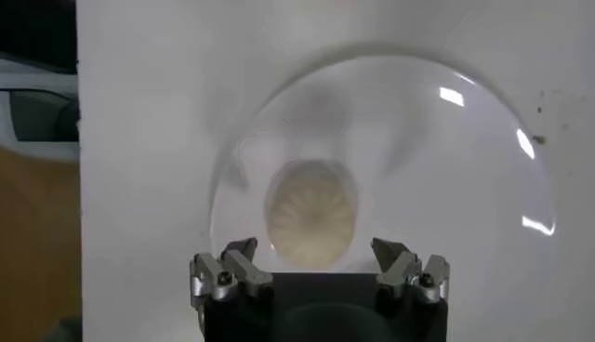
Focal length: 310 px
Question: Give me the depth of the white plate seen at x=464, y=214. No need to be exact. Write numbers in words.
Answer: Two hundred ninety-one millimetres.

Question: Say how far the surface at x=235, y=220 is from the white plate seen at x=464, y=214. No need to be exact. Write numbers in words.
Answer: Two hundred fifteen millimetres.

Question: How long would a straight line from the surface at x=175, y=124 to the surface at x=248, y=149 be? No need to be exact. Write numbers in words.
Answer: Seventy-seven millimetres.

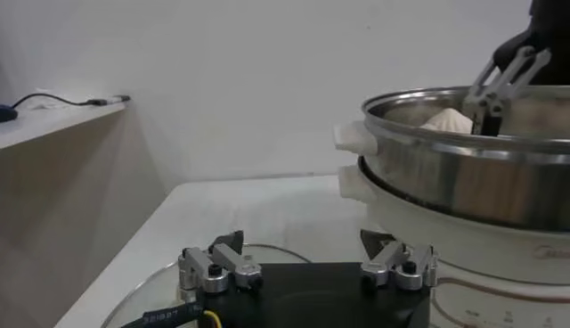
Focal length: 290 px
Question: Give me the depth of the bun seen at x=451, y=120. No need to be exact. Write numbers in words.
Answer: Three hundred ninety-six millimetres.

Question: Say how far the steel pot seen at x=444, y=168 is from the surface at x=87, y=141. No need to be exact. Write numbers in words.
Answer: Seven hundred seventy-five millimetres.

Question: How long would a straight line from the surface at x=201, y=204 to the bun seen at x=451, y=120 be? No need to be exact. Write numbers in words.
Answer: Four hundred eighty-three millimetres.

